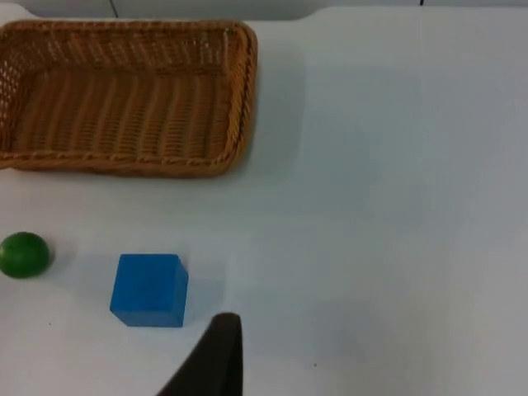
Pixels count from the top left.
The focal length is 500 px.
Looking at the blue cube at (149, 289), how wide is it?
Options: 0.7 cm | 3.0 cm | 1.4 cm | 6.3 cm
6.3 cm
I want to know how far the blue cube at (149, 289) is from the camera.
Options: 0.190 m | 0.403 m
0.403 m
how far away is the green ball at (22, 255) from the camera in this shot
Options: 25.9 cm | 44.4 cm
44.4 cm
